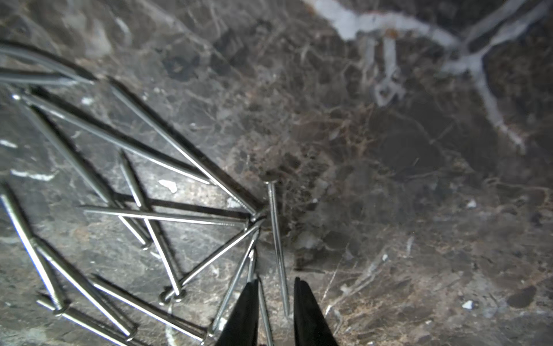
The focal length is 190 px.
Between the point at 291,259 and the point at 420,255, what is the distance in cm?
6.7

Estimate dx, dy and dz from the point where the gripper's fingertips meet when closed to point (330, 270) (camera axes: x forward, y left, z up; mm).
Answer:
(9, -30, 4)

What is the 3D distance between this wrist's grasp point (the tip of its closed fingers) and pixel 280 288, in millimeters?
16

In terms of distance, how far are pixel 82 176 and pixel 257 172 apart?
2.98 inches

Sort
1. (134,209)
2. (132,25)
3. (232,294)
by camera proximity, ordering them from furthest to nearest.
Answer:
(232,294), (134,209), (132,25)

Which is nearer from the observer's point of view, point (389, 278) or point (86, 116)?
point (86, 116)

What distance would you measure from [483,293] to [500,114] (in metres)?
0.098

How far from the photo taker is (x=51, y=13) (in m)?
0.063

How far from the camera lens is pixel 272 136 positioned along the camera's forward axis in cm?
7.8

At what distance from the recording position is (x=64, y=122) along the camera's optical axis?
7.6 cm

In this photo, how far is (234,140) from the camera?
78 millimetres

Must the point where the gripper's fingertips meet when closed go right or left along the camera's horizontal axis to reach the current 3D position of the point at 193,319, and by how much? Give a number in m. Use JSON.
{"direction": "left", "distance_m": 0.051}

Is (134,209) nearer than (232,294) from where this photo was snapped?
Yes

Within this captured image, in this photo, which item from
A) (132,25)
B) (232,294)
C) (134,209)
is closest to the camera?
(132,25)

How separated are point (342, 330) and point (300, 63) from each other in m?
0.144

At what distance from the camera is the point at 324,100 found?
73 mm

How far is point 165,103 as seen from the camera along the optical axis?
2.89 inches

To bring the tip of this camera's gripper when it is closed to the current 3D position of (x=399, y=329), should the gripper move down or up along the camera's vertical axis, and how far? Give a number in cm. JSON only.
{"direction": "down", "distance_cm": 3.9}

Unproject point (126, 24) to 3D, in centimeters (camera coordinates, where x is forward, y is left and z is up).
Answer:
(6.4, 4.9, 4.8)

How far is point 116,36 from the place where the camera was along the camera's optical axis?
0.066 meters

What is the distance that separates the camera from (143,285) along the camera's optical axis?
0.109 meters

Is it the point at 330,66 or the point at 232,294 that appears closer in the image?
the point at 330,66

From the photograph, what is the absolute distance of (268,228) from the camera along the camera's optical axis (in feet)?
0.310

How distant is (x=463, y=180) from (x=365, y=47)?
70 mm

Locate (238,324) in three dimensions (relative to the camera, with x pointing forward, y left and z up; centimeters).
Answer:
(6.7, 1.2, -4.7)

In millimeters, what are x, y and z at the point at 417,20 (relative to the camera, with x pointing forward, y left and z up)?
(64, -48, 48)

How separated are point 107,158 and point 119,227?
0.033 metres
